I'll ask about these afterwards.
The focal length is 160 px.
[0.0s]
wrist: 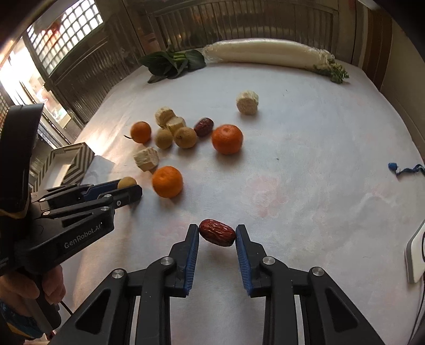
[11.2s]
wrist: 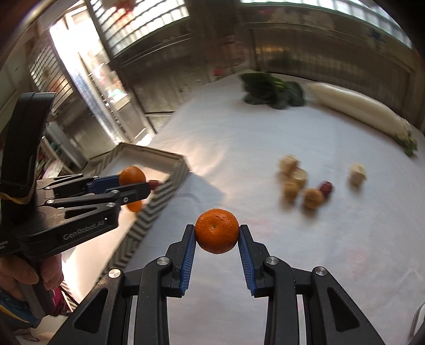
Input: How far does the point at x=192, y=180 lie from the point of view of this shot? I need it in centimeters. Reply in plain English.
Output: Roughly 26.4 cm.
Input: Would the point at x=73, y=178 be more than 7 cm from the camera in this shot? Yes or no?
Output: yes
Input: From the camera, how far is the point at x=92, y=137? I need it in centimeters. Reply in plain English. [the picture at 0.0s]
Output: That's 28.4 cm.
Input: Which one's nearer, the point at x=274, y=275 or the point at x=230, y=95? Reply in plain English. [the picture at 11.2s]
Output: That would be the point at x=274, y=275.
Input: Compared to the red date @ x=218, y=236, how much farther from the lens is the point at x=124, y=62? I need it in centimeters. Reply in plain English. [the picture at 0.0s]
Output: 35.8 cm farther.
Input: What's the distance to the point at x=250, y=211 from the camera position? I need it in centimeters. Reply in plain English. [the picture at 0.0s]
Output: Close to 14.5 cm.
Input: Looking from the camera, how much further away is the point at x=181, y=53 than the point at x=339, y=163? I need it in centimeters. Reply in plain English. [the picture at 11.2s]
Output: The point at x=181, y=53 is 32.0 cm farther back.
